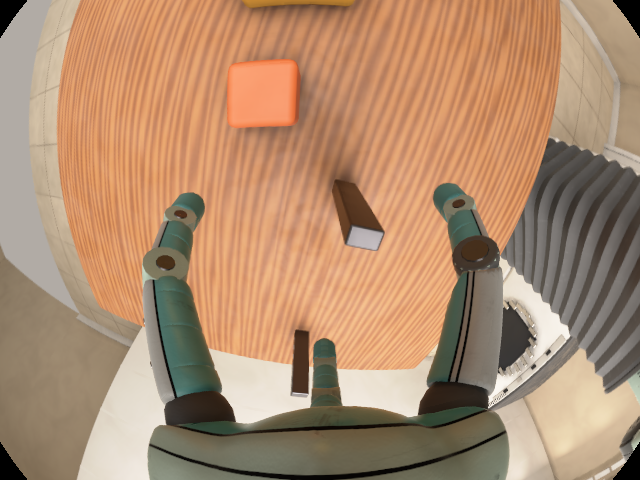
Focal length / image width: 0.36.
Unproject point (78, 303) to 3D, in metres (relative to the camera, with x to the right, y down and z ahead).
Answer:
(-2.879, 0.757, 1.534)

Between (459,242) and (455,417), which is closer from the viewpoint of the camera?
(455,417)

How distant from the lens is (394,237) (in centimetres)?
27.6

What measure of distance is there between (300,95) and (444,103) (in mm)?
157

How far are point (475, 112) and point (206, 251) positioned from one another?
1.260 ft

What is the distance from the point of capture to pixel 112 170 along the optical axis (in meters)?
0.21

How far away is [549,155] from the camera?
33.2 centimetres

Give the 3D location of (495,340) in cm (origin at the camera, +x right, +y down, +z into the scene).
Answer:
(4.6, 2.6, 4.3)

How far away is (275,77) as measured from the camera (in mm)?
145

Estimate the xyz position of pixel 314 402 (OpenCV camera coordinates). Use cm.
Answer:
(-0.3, 9.2, 10.7)

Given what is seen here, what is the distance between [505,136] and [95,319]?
3.42 metres

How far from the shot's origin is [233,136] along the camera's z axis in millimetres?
212

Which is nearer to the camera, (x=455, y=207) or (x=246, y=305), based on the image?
(x=455, y=207)

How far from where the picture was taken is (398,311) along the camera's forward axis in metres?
0.34

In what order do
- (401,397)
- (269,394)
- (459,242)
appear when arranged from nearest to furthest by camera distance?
(459,242) < (269,394) < (401,397)

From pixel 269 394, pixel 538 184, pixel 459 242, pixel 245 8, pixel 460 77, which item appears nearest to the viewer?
pixel 459 242

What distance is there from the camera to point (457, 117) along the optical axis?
20.1 centimetres

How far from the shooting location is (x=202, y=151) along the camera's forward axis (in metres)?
0.22

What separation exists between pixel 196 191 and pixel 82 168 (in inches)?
9.15

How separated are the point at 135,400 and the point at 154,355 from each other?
1.79 meters

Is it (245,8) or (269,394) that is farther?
(269,394)

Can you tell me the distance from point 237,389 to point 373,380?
41.29 inches

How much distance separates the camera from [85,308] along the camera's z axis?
5.131ft
